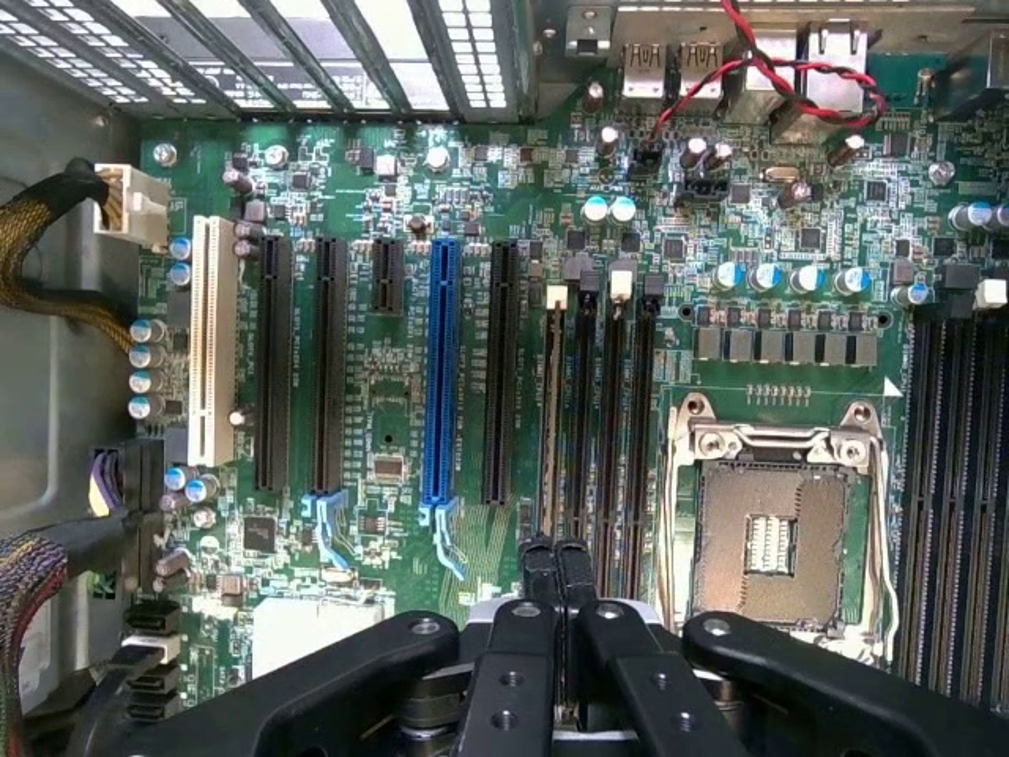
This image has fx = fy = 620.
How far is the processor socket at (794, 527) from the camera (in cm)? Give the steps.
Actual size ≈ 7.6 cm
Edges: (656, 523), (886, 530)
Apparent size = sqrt((886 - 656)^2 + (530 - 523)^2) = 230 px
Distance from the camera = focal length * actual size / apparent size = 620 * 7.6 / 230 = 20.5 cm
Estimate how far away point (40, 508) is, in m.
0.197
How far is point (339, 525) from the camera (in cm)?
22.5
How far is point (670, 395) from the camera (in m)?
0.215
